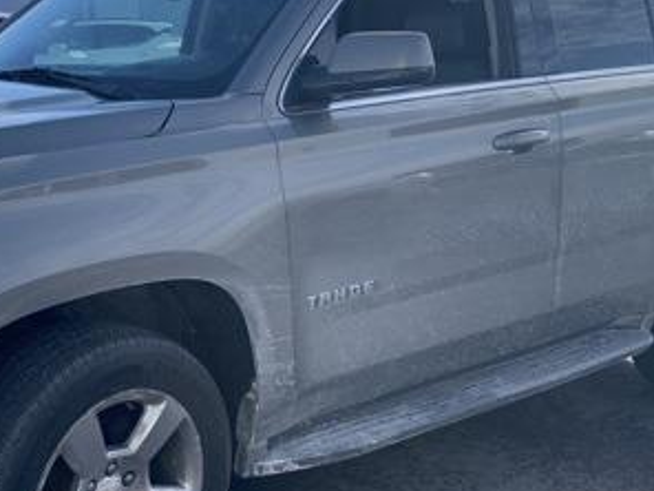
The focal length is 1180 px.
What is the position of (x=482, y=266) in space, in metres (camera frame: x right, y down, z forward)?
(0.50, 0.07, 3.92)

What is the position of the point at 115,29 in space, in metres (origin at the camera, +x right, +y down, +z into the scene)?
(-0.72, -0.74, 4.00)

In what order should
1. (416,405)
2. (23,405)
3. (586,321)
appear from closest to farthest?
(23,405) < (416,405) < (586,321)

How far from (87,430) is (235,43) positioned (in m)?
1.27

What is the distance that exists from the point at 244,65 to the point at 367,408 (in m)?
1.14

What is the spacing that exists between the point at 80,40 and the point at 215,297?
131 centimetres

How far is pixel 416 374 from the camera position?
12.6 ft

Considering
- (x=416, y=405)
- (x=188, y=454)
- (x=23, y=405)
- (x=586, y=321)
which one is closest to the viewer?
(x=23, y=405)

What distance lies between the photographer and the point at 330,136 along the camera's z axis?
3.41m

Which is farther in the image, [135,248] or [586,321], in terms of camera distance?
[586,321]

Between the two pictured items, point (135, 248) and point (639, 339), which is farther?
point (639, 339)

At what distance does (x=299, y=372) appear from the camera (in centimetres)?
340

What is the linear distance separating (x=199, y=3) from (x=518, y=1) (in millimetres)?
1148

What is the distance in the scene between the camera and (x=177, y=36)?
3.74 metres

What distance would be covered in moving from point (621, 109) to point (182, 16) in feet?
5.53

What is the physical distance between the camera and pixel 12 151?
2797mm

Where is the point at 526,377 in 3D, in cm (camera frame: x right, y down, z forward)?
(69, 46, 417)

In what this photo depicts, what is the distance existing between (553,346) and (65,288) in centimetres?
223

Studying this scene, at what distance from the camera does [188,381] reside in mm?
3111

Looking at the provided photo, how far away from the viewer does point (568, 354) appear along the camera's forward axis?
441 centimetres

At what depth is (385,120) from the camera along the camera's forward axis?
11.8 ft

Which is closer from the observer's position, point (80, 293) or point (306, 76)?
point (80, 293)

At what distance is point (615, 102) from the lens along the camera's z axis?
14.6 feet
